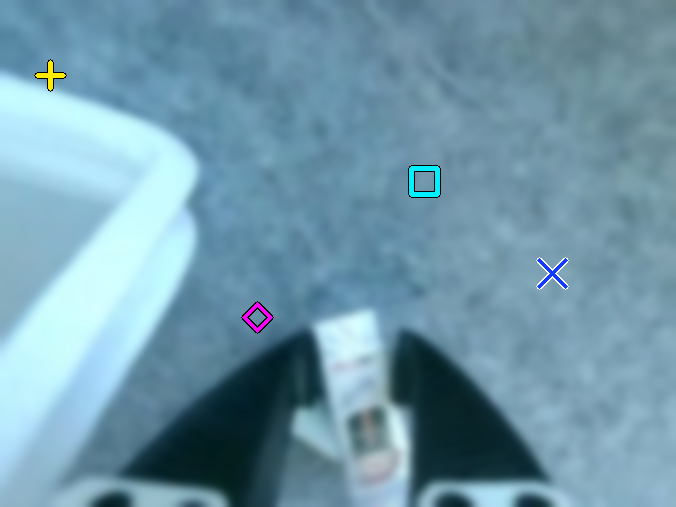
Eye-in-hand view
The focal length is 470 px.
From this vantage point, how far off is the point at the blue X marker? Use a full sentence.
Relative to the camera, the point at the blue X marker sits at a depth of 129 millimetres.
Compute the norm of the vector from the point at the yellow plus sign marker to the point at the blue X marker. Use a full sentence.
In the real scene, the point at the yellow plus sign marker and the point at the blue X marker are separated by 136 millimetres, point to point.
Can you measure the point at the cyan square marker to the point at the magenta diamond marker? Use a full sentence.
The distance from the point at the cyan square marker to the point at the magenta diamond marker is 59 millimetres.
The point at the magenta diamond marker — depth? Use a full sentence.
The distance from the camera to the point at the magenta diamond marker is 133 millimetres.
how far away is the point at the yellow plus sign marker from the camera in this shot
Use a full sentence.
The point at the yellow plus sign marker appears at a camera distance of 115 millimetres.
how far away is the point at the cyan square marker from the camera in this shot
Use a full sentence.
The range from the camera to the point at the cyan square marker is 122 millimetres.
